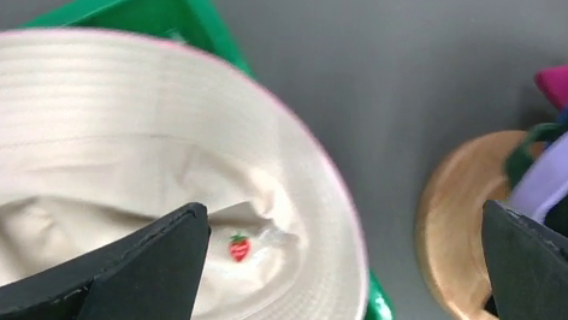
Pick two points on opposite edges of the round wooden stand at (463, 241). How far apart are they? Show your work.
Physical size ≈ 12.7 cm
Opposite edges: (455, 316), (475, 138)
Size in the image = √((475 − 455)² + (316 − 138)²) = 179 px
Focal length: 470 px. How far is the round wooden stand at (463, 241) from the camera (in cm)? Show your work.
Depth = focal length × physical size ÷ size in the image = 470 × 12.7 ÷ 179 = 33.3 cm
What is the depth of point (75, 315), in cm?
7.7
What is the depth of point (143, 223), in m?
0.261
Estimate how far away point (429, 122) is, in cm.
35.4
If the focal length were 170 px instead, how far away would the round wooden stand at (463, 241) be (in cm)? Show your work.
Depth = focal length × physical size ÷ size in the image = 170 × 12.7 ÷ 179 = 12.1 cm
